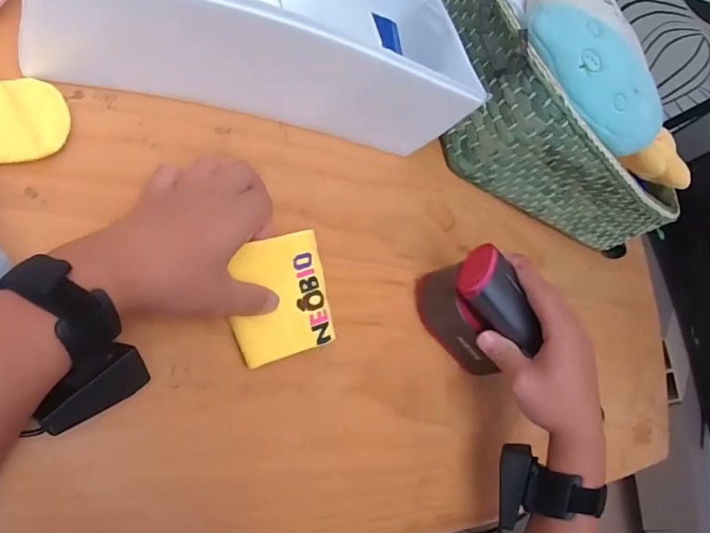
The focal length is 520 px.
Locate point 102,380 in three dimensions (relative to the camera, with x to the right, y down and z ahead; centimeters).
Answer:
(-13.7, 6.3, 25.3)

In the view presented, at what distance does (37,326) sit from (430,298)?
0.352 meters

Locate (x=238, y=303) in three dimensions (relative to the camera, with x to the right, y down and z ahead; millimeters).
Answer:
(-74, 23, 319)

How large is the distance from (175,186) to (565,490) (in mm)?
373

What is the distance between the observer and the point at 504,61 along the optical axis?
503mm

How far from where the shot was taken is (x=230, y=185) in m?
0.337

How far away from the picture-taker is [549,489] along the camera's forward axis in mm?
375

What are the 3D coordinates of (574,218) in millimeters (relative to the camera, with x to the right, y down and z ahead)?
(304, -69, 651)

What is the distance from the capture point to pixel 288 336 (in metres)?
0.356

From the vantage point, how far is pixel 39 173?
0.295m

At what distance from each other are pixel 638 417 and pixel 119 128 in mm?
853

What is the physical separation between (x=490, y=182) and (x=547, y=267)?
166 millimetres

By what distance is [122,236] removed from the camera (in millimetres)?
242

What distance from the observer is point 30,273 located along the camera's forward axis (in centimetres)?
21.7

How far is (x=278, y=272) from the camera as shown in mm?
357

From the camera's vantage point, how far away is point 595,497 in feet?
1.163
